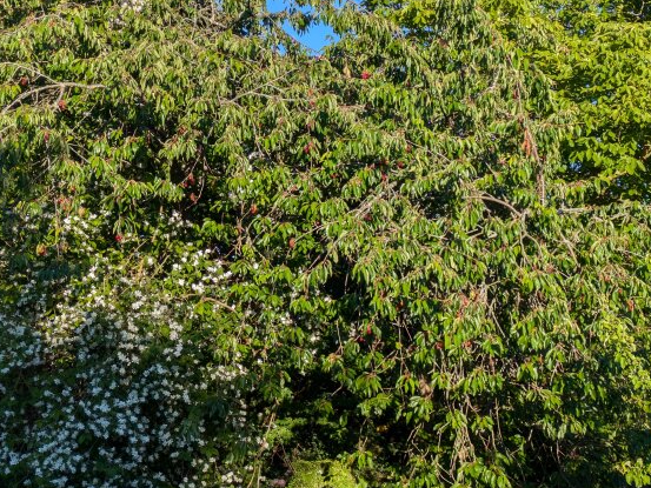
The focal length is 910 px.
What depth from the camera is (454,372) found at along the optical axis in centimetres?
805

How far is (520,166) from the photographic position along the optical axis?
25.4ft

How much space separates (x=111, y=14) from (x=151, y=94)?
5.15ft

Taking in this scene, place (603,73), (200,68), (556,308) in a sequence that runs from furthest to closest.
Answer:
1. (603,73)
2. (200,68)
3. (556,308)

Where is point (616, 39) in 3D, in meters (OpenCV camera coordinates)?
(3.73, -2.63, 11.51)

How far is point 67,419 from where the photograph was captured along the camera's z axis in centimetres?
870

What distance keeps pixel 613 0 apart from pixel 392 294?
9.32m

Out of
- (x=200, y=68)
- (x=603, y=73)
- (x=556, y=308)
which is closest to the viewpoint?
(x=556, y=308)

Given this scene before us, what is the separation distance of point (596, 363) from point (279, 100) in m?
3.82

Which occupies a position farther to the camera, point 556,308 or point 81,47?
point 81,47

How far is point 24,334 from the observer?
9.16 meters

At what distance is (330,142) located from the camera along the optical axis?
29.1ft

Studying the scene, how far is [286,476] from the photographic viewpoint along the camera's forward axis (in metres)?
11.0

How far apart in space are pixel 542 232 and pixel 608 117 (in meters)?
3.90

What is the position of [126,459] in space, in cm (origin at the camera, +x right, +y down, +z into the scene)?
(-200, 216, 926)

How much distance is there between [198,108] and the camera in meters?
8.53

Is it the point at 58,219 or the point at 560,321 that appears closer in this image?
the point at 560,321

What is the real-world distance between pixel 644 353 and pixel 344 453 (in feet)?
13.0

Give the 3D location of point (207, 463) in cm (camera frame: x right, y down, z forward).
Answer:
(-123, 230, 959)

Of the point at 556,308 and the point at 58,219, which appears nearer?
the point at 556,308

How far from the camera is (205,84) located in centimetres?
873

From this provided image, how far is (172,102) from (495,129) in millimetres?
3002

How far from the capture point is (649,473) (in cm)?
864
